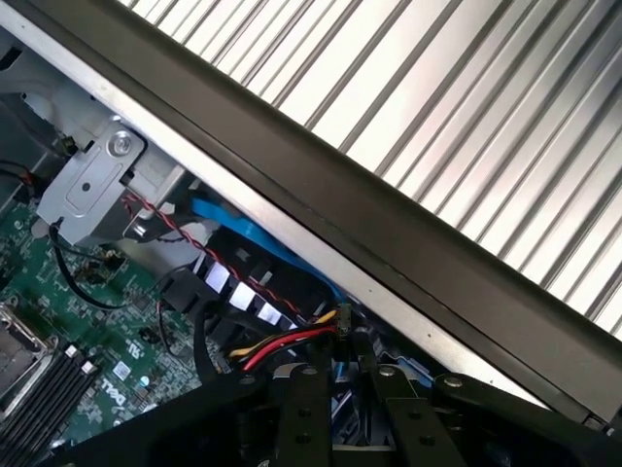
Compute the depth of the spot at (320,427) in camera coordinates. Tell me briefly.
Roughly 7.5 centimetres from the viewpoint.
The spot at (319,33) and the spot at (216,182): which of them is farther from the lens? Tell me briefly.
The spot at (319,33), I'd say.
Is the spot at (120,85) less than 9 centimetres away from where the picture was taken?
No
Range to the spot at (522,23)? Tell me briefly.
34.2 centimetres.
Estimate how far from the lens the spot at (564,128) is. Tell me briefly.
32.4 centimetres.
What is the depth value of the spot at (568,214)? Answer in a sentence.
I'd estimate 31.2 centimetres.
